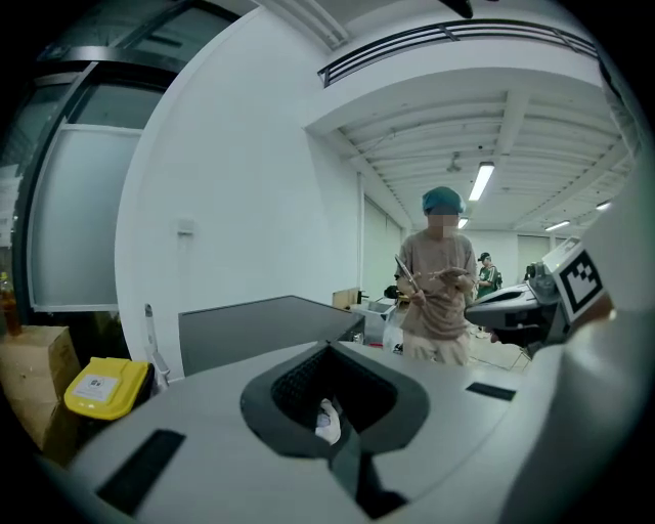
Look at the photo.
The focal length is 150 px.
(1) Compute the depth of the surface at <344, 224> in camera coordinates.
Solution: 1.851 m, roughly.
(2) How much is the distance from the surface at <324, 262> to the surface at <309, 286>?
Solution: About 0.309 m apart.
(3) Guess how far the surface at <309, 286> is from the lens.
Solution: 1.420 m or so.
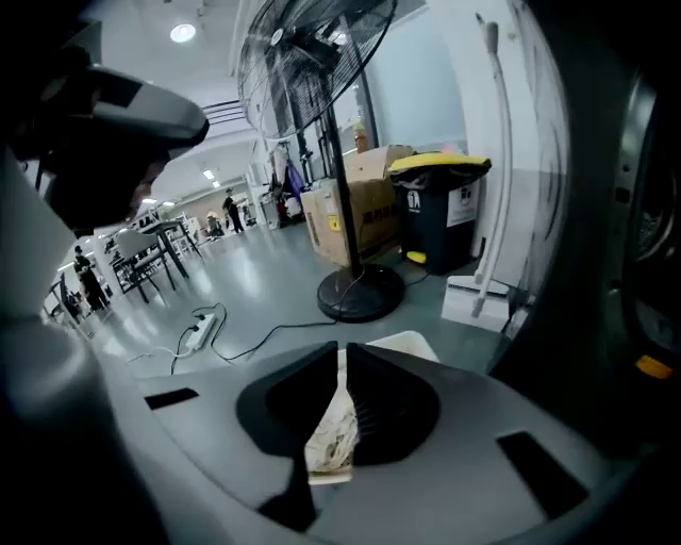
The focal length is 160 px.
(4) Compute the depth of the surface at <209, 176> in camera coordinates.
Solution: 4.079 m, roughly.
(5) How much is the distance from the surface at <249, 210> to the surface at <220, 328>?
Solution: About 5.341 m apart.
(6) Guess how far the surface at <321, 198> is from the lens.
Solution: 0.864 m or so.
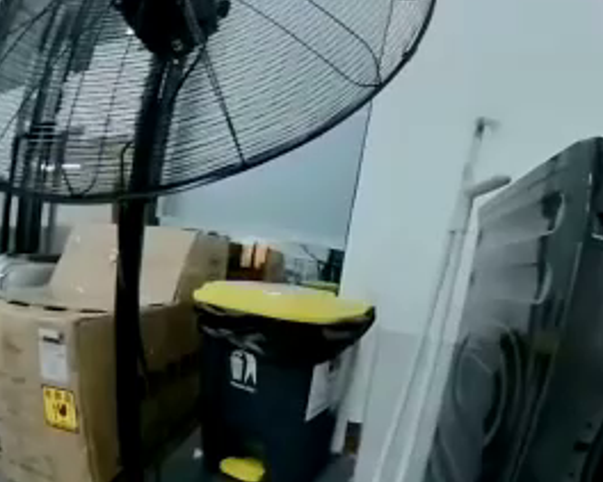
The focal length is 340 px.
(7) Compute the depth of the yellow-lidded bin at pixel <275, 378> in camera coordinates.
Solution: 0.784 m, roughly.
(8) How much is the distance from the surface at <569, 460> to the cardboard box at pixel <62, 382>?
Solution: About 0.907 m apart.
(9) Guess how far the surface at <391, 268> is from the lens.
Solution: 1.070 m or so.
